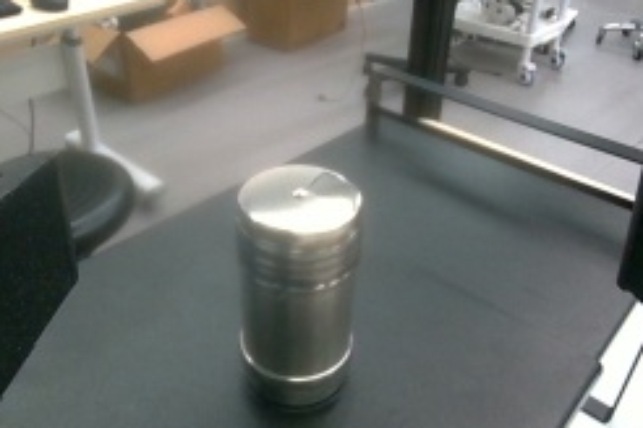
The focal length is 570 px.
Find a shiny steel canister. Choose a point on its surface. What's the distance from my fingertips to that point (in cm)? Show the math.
Where the fingertips would meet: at (336, 192), depth ≈ 11.4 cm
Shiny steel canister: at (296, 199), depth ≈ 17.7 cm
Forward = object depth - fingertip depth = 17.7 - 11.4 = 6.3 cm
Right of the fingertips ≈ -0.7 cm
Down from the fingertips ≈ 0.6 cm
Total distance = √(forward² + right² + down²) = √(6.3² + (-0.7)² + 0.6²) = 6.4 cm
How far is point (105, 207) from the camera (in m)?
0.972
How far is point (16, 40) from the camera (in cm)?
114.1
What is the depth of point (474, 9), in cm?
271.5
